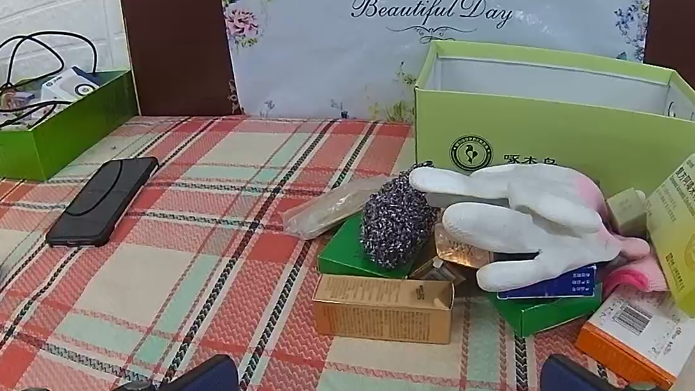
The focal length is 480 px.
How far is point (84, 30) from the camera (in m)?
0.56
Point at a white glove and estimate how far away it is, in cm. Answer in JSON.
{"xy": [522, 219], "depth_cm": 24.1}
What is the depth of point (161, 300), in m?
0.31
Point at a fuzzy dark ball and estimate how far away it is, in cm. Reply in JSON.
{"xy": [398, 226], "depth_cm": 29.7}
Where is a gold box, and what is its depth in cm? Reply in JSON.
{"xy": [382, 314], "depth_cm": 27.4}
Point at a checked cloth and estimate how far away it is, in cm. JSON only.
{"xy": [139, 321], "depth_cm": 29.5}
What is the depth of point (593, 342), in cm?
25.9
